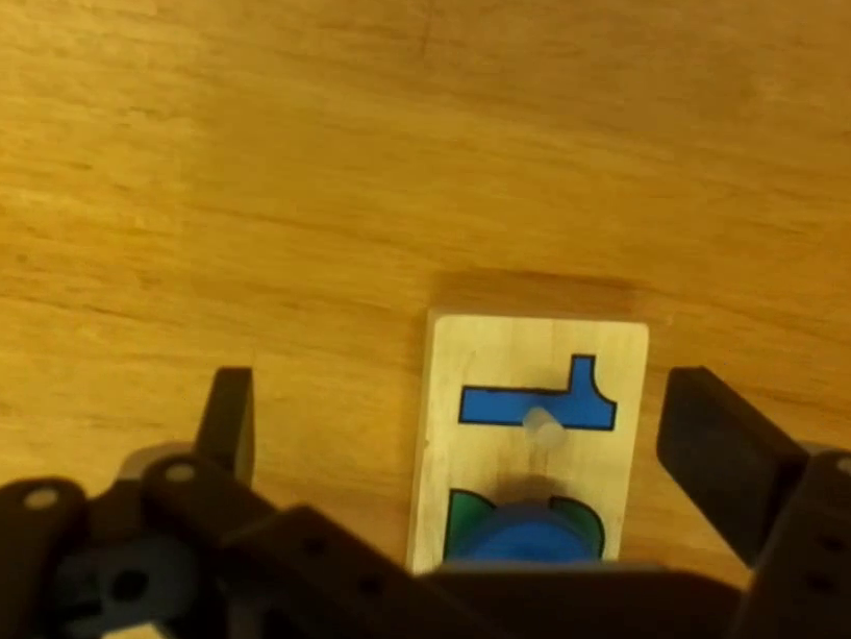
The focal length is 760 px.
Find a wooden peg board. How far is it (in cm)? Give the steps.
Location: (502, 360)
Endpoints: (419, 437), (632, 457)
Apparent size = sqrt((632 - 419)^2 + (457 - 437)^2) = 214 px
True size: about 5.5 cm
Depth = focal length * true size / apparent size = 760 * 5.5 / 214 = 19.5 cm
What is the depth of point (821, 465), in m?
0.118
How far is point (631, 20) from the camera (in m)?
0.178
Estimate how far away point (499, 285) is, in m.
0.190
